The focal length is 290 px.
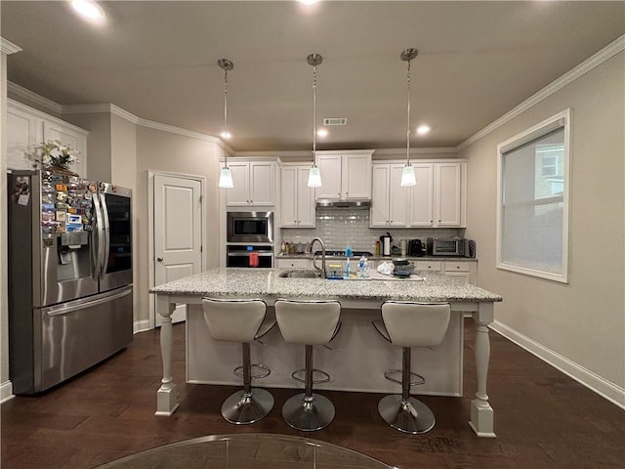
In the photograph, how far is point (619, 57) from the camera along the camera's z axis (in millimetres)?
2191

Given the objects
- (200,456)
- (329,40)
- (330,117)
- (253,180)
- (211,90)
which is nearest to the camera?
(200,456)

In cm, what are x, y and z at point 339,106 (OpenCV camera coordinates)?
(31, -148, 334)

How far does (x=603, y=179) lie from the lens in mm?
2342

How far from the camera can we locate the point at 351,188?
461 centimetres

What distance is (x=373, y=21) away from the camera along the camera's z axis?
1976 millimetres

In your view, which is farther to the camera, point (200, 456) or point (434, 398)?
point (434, 398)

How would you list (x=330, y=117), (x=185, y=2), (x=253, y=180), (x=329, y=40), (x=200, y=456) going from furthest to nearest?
1. (x=253, y=180)
2. (x=330, y=117)
3. (x=329, y=40)
4. (x=185, y=2)
5. (x=200, y=456)

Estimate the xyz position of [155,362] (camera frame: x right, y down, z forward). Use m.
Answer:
(-1.59, 1.29, 2.91)

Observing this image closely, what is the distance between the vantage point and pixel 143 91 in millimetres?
2994

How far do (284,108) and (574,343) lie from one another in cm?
374

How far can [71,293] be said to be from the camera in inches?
98.3

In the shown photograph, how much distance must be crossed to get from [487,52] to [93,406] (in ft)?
13.6

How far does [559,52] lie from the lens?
2311mm

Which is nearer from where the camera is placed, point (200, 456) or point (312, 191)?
point (200, 456)

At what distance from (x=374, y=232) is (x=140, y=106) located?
3778 mm

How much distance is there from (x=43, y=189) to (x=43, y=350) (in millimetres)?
1292

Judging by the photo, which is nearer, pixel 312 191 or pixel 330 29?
pixel 330 29

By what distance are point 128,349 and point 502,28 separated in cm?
453

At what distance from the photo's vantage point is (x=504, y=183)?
12.1 feet

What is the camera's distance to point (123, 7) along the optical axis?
6.14ft

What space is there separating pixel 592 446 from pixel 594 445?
0.02m

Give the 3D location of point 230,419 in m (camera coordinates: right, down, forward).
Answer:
(-0.57, 1.30, 2.01)
